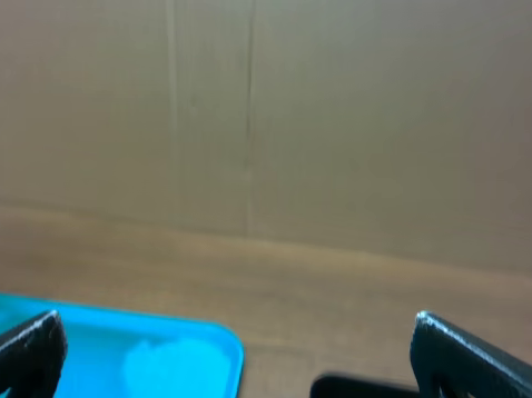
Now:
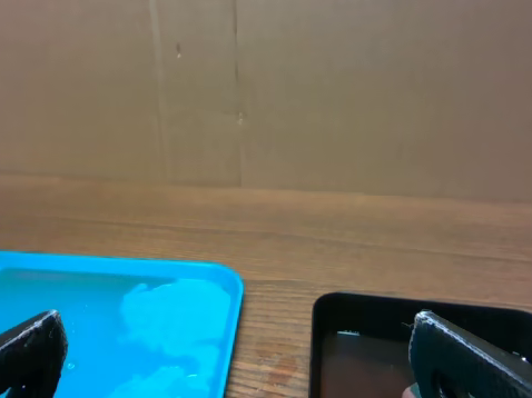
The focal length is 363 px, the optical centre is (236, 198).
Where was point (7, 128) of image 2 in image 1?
[23, 162]
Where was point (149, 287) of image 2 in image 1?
[152, 345]
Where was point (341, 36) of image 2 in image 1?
[350, 103]
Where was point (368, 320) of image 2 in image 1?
out of view
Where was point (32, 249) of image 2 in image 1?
[40, 294]
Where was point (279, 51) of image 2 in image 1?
[291, 113]
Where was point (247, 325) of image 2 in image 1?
[245, 396]
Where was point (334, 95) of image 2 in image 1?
[342, 157]
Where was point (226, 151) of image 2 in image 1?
[234, 201]
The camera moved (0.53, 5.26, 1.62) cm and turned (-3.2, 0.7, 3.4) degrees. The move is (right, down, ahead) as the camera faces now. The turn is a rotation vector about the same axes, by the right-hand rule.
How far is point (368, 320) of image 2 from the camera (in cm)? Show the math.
In image 1: out of view, so can't triangulate
Depth ≈ 31.9 cm
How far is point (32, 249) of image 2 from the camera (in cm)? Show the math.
In image 1: (40, 294)
Lens distortion: small
With the camera's turn undone = (40, 294) rotated by (3.2, -0.7, -3.4) degrees = (42, 285)
Parallax in y = 285 - 249 = 36 px
Pixels from centre = 285 - 198 = 87 px
Depth = (focal length * move down - pixels from centre * move ahead) / parallax = (363 * 5.26 - 87 * 1.62) / 36 = (1909.38 - 140.94) / 36 = 1768.44 / 36 = 49.1 cm
